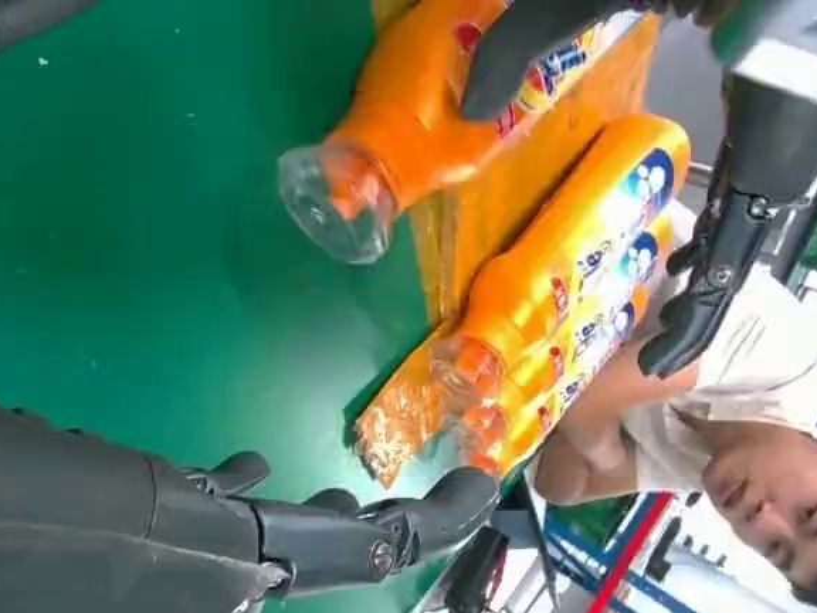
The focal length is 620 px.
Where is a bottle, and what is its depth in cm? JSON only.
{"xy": [538, 280], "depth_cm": 43.5}
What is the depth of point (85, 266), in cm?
23.8
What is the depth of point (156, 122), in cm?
23.3
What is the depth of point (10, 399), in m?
0.24
